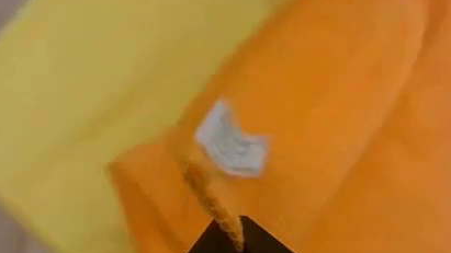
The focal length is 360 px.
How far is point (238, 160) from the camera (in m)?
0.188
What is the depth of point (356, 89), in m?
0.200
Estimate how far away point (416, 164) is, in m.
0.192
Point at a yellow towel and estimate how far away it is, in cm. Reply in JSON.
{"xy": [90, 73], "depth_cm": 21.9}
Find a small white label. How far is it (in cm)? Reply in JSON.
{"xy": [236, 149], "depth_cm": 19.0}
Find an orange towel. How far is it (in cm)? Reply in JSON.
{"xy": [390, 82], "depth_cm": 20.2}
